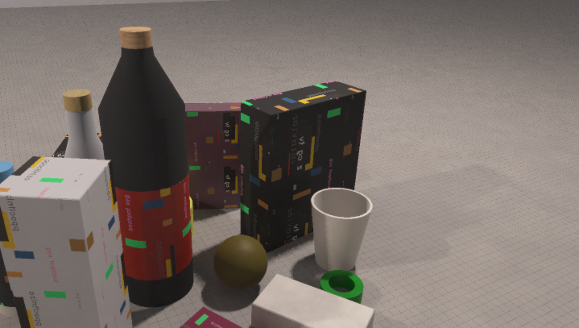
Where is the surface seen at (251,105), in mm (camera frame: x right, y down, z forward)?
(-48, -74, 596)

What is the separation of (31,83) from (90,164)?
42.09 inches

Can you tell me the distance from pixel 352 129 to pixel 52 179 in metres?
0.417

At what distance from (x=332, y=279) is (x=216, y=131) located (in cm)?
27.1

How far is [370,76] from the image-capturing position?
1.527 meters

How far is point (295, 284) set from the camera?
55.1 cm

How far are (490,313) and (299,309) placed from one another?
237 millimetres

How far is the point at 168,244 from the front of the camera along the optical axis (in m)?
0.523

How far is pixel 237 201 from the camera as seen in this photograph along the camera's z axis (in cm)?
75.5

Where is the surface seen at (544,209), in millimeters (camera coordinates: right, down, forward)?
(424, 75, 809)

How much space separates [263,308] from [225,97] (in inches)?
33.11

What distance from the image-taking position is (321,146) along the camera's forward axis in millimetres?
653

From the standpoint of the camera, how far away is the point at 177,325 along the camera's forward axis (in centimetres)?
52.9

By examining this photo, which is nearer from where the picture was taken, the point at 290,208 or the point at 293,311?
the point at 293,311

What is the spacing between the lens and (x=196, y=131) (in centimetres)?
69.3

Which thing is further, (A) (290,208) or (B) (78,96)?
(A) (290,208)

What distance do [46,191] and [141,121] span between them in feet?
0.373

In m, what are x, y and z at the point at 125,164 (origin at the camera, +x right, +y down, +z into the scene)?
(-0.165, 0.000, 0.471)

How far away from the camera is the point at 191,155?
2.323ft

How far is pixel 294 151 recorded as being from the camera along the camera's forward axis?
2.033 ft
